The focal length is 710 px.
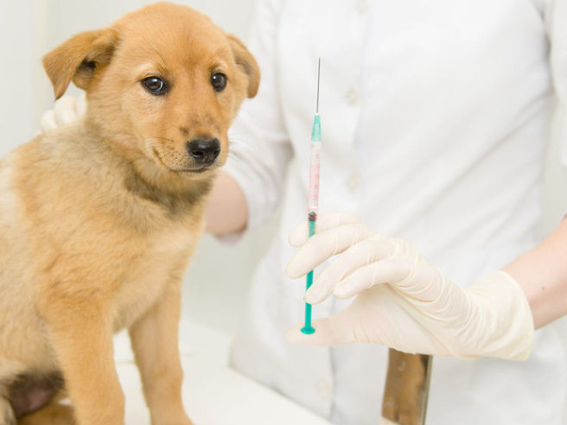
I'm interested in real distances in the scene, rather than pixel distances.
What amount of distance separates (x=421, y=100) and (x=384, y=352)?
0.49 metres

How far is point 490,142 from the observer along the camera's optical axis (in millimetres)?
1303

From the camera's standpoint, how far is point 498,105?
1290 mm

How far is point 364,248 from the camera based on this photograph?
3.08ft

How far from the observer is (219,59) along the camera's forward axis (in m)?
0.98

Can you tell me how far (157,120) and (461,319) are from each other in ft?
1.68

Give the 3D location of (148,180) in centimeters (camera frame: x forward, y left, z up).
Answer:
(104, 20, 5)

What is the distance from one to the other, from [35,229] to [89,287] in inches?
4.7

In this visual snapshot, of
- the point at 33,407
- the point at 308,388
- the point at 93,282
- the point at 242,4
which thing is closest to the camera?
the point at 93,282

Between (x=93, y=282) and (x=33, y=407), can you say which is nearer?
(x=93, y=282)

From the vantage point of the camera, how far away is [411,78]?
1317 millimetres

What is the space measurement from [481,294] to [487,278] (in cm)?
6

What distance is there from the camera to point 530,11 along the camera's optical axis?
126 cm

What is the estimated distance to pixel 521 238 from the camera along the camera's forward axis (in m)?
1.37

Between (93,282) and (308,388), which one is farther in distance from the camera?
(308,388)

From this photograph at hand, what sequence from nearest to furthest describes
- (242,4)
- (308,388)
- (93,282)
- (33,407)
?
(93,282) < (33,407) < (308,388) < (242,4)

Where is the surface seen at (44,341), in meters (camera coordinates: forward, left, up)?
(1.05, 0.36, -0.19)

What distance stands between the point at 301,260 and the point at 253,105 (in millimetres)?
736

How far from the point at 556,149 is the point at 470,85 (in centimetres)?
63

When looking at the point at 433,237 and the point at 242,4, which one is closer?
the point at 433,237

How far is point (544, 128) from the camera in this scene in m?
1.37

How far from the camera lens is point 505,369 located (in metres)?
1.32

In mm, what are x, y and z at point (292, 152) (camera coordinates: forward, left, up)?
(1692, -21, 144)
